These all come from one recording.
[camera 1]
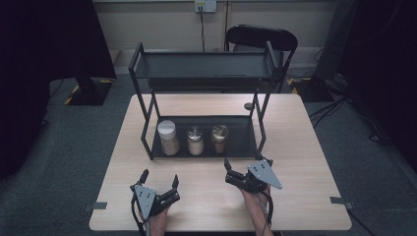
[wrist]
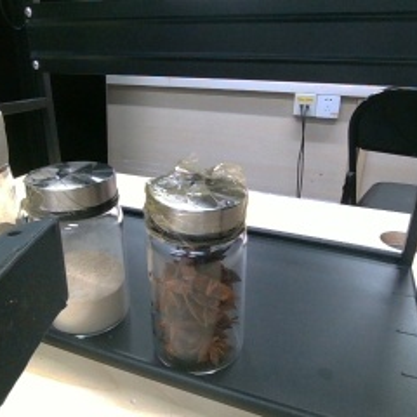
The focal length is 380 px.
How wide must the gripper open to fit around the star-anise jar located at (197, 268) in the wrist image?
63 millimetres
